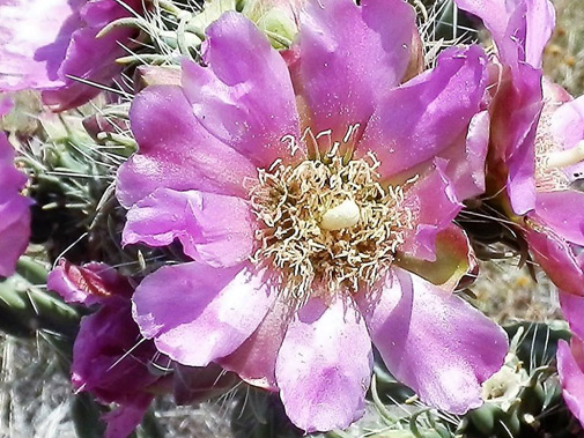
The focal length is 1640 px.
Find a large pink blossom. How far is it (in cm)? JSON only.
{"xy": [316, 208], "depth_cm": 27.9}
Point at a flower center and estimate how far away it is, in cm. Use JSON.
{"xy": [327, 222], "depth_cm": 27.4}
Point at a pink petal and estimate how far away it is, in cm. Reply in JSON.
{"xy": [350, 56], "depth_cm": 26.9}
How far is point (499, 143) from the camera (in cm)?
26.9
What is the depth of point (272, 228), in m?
0.276
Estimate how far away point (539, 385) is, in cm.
33.0
